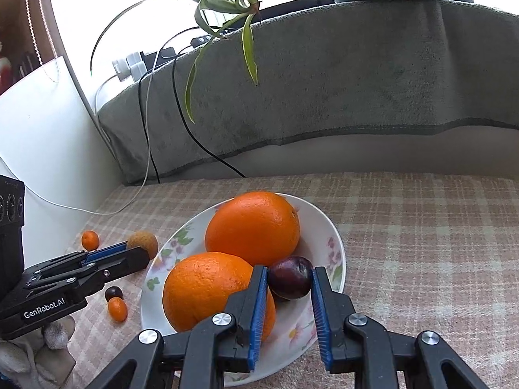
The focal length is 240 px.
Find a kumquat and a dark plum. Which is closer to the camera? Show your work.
Kumquat: at (118, 309), depth ≈ 20.1 cm
Dark plum: at (289, 277), depth ≈ 11.0 cm
Depths: 11.0 < 20.1
Closer to the camera: dark plum
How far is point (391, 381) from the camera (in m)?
0.05
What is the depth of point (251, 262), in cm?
16.8
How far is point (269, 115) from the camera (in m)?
0.30
